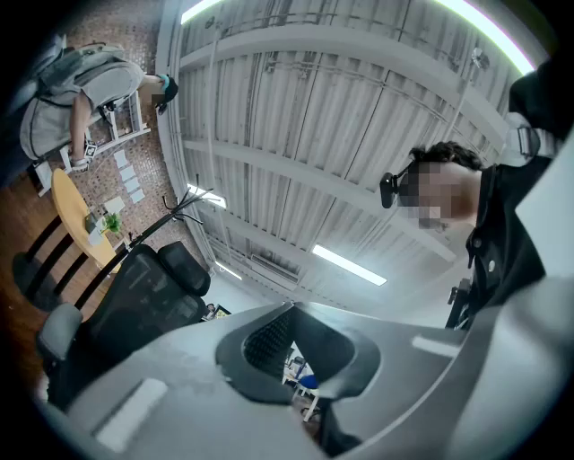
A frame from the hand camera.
The estimated depth of the surface at (x=200, y=266) from the camera is 0.7 m.
Measured in 3D, the distance from the surface at (x=266, y=242) to the surface at (x=268, y=287) is 2.2 m.
The range from the camera to the surface at (x=208, y=157) is 2.2 m.
The surface at (x=268, y=287) is at a depth of 4.2 m.
The distance separating the surface at (x=322, y=116) and the surface at (x=208, y=157) is roughly 2.1 m.
Between the surface at (x=358, y=303) and the surface at (x=183, y=187), the one lying at greater depth is the surface at (x=358, y=303).
